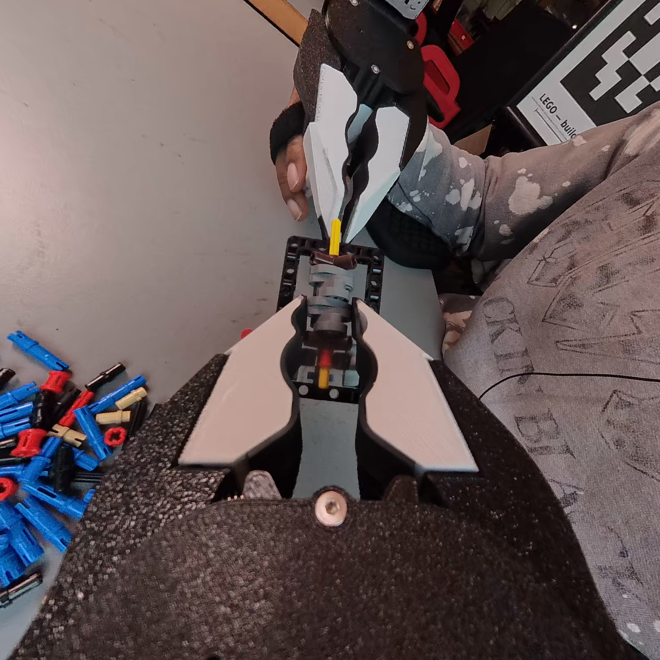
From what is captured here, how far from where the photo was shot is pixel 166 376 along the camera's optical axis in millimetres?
147

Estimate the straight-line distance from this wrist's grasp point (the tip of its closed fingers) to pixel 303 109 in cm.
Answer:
12.6

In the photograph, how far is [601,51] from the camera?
1.639ft

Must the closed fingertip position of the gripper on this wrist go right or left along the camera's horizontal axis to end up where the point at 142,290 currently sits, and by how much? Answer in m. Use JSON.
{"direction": "left", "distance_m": 0.107}

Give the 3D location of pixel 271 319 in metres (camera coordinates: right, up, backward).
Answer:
(-0.024, 0.004, -0.116)

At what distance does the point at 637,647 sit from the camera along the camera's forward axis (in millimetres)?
157

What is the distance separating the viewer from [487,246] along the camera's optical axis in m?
0.39

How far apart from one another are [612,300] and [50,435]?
0.36 m

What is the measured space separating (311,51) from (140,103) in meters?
0.15

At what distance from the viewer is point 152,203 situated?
0.610 ft

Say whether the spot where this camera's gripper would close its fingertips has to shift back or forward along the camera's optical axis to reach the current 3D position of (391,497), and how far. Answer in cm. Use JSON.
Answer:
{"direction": "back", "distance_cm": 9.6}

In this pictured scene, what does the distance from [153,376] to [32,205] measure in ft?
0.36

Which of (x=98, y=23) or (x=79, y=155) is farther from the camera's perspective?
(x=98, y=23)

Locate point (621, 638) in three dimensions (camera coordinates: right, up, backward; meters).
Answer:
(0.044, -0.046, -0.041)

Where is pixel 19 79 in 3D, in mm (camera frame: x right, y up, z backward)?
(-191, 154, -170)

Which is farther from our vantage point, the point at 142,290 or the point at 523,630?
the point at 142,290

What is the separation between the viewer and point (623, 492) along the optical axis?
6.94 inches

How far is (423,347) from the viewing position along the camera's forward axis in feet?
0.96

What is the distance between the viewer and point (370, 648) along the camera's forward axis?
0.04 metres

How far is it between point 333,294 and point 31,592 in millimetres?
153

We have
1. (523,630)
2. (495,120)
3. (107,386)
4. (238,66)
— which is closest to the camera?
(523,630)

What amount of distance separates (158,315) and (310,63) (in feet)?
0.55

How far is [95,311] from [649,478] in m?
0.33

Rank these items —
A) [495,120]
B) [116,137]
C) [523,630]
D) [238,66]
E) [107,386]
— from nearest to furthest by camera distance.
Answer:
[523,630] → [107,386] → [116,137] → [238,66] → [495,120]

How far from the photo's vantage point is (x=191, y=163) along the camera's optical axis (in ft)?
0.72

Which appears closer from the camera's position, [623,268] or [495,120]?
[623,268]

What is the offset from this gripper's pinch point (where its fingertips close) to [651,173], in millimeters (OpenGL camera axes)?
(281, 122, -89)
